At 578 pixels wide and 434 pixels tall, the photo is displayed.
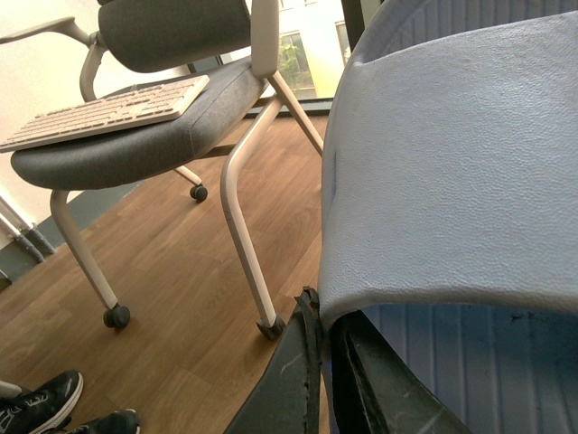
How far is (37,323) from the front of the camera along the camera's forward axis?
1.079m

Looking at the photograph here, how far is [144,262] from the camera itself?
1.173m

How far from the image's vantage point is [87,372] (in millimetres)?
859

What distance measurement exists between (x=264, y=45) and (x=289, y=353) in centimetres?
68.3

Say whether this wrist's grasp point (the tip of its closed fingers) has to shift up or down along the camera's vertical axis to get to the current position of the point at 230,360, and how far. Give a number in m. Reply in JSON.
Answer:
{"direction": "down", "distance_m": 0.269}

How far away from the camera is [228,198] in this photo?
621 mm

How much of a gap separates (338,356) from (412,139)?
0.050 metres

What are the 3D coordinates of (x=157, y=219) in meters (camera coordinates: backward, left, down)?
(-1.391, 0.507, -0.011)

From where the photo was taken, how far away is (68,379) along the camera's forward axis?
2.733 feet

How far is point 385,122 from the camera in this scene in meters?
0.088

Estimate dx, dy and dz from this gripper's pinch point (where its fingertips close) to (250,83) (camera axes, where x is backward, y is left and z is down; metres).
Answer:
(-0.573, 0.081, -0.281)

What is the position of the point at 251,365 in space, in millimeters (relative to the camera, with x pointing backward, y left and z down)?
(-727, 75, 290)

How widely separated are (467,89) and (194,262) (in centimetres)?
106.3

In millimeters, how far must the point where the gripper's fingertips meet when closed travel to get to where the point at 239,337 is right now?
743

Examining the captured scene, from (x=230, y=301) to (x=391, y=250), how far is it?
86.0 cm

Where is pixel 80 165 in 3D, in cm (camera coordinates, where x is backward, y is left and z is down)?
(-57.7, 33.5, -9.0)

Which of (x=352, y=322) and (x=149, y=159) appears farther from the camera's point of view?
(x=149, y=159)

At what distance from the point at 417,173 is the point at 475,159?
11 mm

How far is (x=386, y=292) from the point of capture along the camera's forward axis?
7.0 centimetres

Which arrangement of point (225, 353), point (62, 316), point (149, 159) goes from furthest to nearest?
point (62, 316), point (225, 353), point (149, 159)

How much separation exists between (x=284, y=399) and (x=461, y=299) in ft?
0.115

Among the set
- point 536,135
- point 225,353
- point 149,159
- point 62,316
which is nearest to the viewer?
point 536,135

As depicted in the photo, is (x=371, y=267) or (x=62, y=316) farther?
(x=62, y=316)

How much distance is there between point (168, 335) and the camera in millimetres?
872

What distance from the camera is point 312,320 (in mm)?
76

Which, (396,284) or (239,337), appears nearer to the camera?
(396,284)

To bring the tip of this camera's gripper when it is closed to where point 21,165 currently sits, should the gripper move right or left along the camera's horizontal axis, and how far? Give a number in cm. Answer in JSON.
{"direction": "left", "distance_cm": 50.0}
